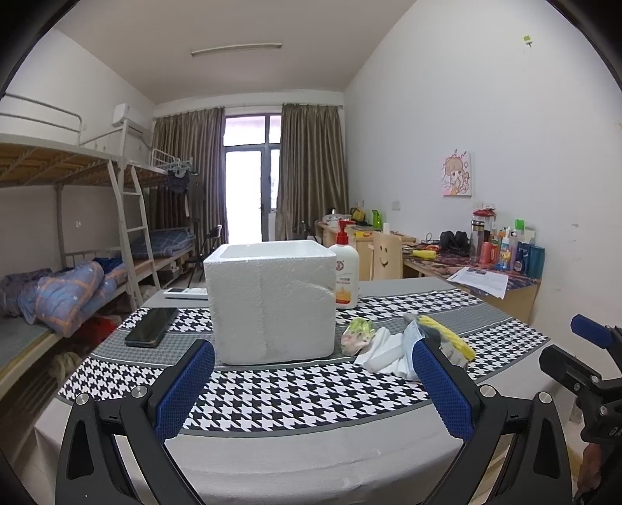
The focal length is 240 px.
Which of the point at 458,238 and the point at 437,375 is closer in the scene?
the point at 437,375

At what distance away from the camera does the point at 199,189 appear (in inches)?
128.21

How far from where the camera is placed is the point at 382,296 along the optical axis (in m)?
0.615

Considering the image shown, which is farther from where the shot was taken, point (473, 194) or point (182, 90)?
point (182, 90)

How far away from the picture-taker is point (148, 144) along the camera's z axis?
2924mm

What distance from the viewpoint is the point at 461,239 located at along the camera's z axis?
120.6cm

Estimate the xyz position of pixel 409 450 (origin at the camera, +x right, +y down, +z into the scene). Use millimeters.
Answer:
(100, 186, 181)

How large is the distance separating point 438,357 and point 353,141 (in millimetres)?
3825

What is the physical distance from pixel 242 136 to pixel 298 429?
426.0cm

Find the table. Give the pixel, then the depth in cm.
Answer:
(295,392), 28.4 cm

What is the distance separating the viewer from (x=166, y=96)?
8.825ft

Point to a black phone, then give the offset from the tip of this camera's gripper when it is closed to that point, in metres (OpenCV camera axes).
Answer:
(151, 326), offset (-0.331, 0.080, 0.272)

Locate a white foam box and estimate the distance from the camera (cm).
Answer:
[272, 299], 31.3 cm

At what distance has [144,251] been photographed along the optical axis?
2579 millimetres

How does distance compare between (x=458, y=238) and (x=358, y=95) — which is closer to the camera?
(x=458, y=238)

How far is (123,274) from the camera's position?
148.9cm

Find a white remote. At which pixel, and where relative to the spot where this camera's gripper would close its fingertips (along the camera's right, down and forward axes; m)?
(186, 293), offset (-0.338, 0.026, 0.449)

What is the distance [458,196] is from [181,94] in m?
4.336

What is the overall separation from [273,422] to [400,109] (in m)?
2.554

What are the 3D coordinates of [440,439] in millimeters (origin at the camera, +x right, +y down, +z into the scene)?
(140, 185, 185)

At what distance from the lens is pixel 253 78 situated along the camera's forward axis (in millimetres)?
2778

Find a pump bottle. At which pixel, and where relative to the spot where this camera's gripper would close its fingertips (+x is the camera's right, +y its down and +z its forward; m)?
[346, 272], offset (0.073, -0.032, 0.388)
